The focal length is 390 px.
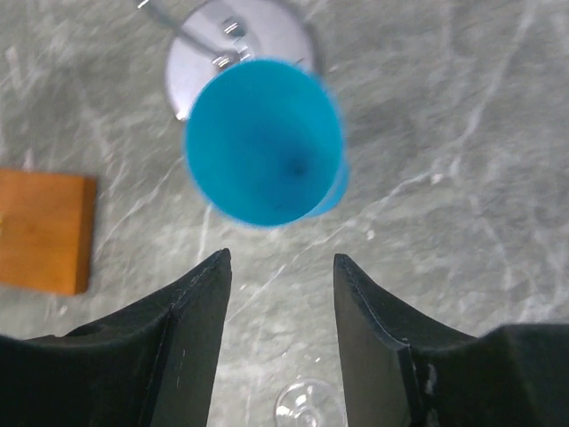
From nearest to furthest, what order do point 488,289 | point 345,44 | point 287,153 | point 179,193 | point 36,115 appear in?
1. point 287,153
2. point 488,289
3. point 345,44
4. point 179,193
5. point 36,115

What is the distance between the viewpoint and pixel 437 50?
1.079ft

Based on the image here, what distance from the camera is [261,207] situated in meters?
0.229

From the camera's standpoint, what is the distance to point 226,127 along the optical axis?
22.5 centimetres

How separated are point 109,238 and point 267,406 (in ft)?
0.748

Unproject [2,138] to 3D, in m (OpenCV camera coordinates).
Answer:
(-0.309, -0.082, 0.427)

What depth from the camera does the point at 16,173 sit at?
39.9 centimetres

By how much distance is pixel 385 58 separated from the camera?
338 millimetres

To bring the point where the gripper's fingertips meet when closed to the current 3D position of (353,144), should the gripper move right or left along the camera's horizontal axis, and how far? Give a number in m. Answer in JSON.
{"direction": "right", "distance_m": 0.064}

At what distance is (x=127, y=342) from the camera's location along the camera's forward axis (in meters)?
0.065

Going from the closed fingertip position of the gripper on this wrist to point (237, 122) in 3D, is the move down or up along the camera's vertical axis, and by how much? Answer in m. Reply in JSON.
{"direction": "up", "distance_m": 0.072}

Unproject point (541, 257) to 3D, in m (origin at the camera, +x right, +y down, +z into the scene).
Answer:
(0.214, 0.037, 0.313)

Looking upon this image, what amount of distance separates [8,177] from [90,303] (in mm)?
155

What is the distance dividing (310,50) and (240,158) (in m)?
0.150

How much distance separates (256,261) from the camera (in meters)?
0.365

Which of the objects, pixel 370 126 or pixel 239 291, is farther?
pixel 239 291

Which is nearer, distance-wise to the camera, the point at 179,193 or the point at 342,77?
the point at 342,77

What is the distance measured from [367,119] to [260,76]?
0.543 feet

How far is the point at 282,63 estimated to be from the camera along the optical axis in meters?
0.189

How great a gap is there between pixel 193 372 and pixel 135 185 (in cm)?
32.8

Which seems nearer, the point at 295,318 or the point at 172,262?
the point at 295,318

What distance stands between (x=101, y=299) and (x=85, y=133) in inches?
6.78

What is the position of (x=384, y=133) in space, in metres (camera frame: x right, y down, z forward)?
(0.089, -0.071, 0.339)

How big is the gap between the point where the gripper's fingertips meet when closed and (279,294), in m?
0.219

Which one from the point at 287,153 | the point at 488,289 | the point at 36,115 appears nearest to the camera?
the point at 287,153

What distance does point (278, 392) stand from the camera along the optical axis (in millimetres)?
362

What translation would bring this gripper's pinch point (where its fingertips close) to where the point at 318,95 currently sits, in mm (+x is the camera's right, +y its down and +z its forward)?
(19, -77, 43)
